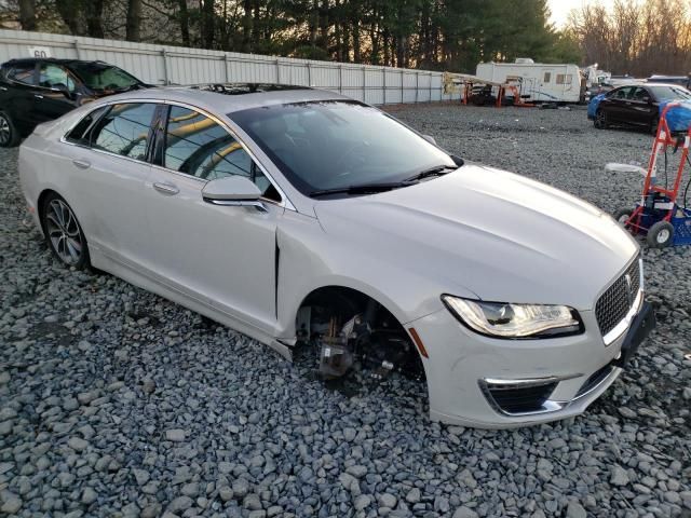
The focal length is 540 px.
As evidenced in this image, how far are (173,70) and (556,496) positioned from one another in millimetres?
17986

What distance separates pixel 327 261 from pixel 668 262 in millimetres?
3979

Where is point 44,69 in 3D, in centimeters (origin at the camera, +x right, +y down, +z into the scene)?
(-558, -352, 1001)

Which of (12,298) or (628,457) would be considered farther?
(12,298)

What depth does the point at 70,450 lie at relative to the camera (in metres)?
2.55

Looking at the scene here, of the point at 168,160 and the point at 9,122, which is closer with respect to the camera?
the point at 168,160

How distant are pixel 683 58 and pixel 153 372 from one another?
252 feet

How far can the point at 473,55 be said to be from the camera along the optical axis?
42.5 metres

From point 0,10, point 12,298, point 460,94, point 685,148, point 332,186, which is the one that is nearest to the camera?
point 332,186

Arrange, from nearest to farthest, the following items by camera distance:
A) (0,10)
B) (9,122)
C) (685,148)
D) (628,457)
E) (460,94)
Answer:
1. (628,457)
2. (685,148)
3. (9,122)
4. (0,10)
5. (460,94)

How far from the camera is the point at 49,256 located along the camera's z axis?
4910mm

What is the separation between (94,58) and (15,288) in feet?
41.6

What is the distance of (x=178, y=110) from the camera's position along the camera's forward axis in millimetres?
3473

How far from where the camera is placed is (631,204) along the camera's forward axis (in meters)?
7.20

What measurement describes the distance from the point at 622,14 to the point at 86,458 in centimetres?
8505

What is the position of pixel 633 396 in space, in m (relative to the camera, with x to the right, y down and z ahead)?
(1.58, 0.76, 2.97)

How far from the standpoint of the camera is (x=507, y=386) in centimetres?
239

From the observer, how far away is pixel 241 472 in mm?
2432

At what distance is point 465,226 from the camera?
2713 millimetres

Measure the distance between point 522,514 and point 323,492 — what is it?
829 mm

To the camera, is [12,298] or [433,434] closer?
[433,434]

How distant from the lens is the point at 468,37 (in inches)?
1607

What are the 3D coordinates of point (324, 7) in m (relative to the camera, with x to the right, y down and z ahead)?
(-1.18, -14.11, 30.17)
